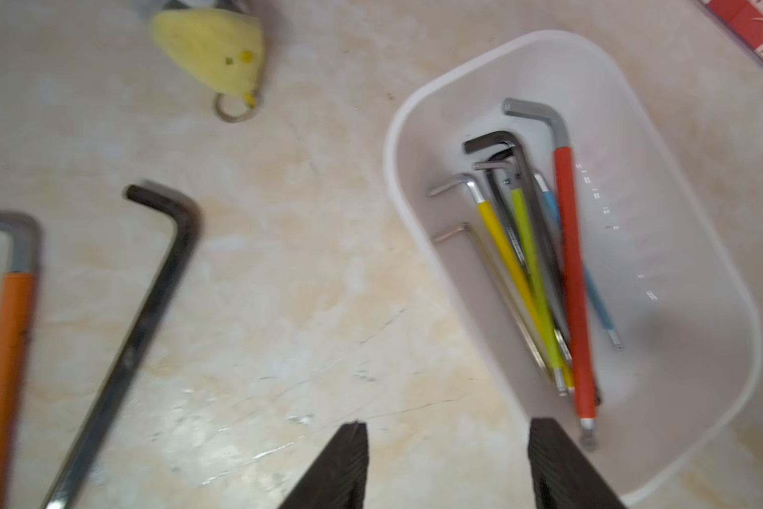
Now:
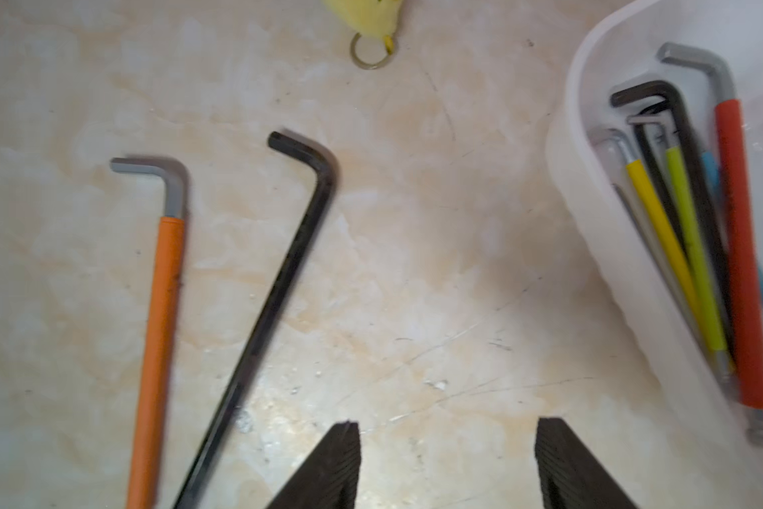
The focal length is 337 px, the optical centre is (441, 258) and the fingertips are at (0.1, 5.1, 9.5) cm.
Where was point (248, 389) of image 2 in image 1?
[103, 440]
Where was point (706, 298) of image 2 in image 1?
[546, 321]
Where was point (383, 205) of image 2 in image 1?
[248, 250]
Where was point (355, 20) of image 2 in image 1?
[209, 80]
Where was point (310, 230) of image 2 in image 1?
[170, 277]
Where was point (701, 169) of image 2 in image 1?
[542, 206]
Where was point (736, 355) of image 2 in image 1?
[575, 371]
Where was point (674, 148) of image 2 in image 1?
[517, 188]
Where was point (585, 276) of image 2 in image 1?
[444, 306]
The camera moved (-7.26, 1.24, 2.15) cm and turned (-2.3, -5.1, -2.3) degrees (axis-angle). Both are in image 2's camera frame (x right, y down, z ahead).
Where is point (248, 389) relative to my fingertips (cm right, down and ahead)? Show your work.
Match in image 1: (103, 440)
Lens distortion: small
With the camera's turn undone = (103, 440) rotated by (2.3, 5.1, 2.3) degrees = (158, 398)
Disparity in x = 158 - 248 = -90 px
Pixels from centre = 158 - 441 = -283 px
Depth = (focal length × move right - pixels from centre × move ahead) / disparity = (337 × (-7.26) - (-283) × 2.15) / (-90) = (-2446.62 - (-608.45)) / (-90) = -1838.17 / (-90) = 20.4 cm
Right of the camera ≈ -11.7 cm
Down from the camera ≈ 7.4 cm
From the fingertips = (right, down, depth) - fingertips = (-11.7, 7.4, 20.4) - (0.1, 5.1, 9.5) = (-11.8, 2.3, 10.9) cm
Would closing now pinch that exact spot? no
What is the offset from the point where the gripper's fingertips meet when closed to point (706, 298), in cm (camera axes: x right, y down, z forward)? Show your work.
Match in image 1: (546, 321)
Lens distortion: small
With the camera's turn undone = (546, 321) rotated by (2.3, 5.1, 2.3) degrees = (577, 314)
Disparity in x = 577 - 706 = -129 px
Pixels from centre = 577 - 441 = 136 px
Depth = (focal length × move right - pixels from centre × move ahead) / disparity = (337 × (-7.26) - 136 × 2.15) / (-129) = (-2446.62 - 292.4) / (-129) = -2739.02 / (-129) = 21.2 cm
Right of the camera = (x - centre x) × depth / focal length = (706 - 441) × 21.2 / 337 = 16.7 cm
Down from the camera = (y - centre y) × depth / focal length = (298 - 258) × 21.2 / 337 = 2.5 cm
From the fingertips = (right, down, depth) - fingertips = (16.7, 2.5, 21.2) - (0.1, 5.1, 9.5) = (16.6, -2.6, 11.7) cm
Would closing now pinch that exact spot? no
